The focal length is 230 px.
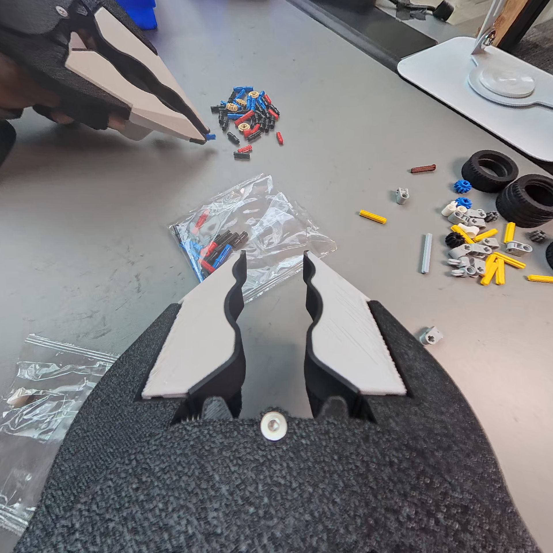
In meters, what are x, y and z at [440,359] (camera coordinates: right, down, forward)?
(0.113, 0.057, 0.161)

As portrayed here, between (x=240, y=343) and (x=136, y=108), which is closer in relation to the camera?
(x=240, y=343)

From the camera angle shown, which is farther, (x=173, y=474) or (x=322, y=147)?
(x=322, y=147)

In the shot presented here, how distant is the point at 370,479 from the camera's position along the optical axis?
0.144ft

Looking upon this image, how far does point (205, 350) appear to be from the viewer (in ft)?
0.24

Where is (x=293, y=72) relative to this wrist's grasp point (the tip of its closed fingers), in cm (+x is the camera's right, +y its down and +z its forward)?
(2.2, -25.2, 15.0)

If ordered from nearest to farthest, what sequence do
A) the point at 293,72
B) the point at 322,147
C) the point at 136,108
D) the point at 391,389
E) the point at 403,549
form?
the point at 403,549
the point at 391,389
the point at 136,108
the point at 322,147
the point at 293,72

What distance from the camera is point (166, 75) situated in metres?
0.20

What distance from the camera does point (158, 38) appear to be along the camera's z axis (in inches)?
13.02

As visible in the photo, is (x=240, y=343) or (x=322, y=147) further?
(x=322, y=147)

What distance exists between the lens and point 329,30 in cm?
35.2

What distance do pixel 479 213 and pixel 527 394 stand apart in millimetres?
144

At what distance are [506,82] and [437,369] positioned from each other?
41.0cm

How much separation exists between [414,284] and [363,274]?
0.134 feet

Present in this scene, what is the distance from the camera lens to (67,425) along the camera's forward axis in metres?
0.14

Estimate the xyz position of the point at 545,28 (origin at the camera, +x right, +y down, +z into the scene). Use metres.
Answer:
(2.186, -2.013, 1.884)

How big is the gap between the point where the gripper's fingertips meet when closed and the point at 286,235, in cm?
5.3

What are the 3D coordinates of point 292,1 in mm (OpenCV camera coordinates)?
(27, -462, 390)

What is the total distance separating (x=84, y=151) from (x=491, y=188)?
400 millimetres

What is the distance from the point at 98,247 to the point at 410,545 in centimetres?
23.7

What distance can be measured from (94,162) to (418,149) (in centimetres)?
33.3

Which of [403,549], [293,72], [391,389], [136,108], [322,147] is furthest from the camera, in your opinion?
[293,72]

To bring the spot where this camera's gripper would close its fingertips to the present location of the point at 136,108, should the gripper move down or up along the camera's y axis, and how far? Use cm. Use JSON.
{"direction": "up", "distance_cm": 11.9}

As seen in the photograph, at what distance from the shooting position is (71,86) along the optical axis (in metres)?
0.16

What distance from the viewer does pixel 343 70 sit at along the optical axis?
0.31 m

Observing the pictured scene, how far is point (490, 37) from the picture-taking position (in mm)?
297

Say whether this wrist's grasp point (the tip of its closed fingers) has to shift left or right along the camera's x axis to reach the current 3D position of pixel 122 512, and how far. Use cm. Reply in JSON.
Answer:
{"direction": "left", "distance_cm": 2.7}
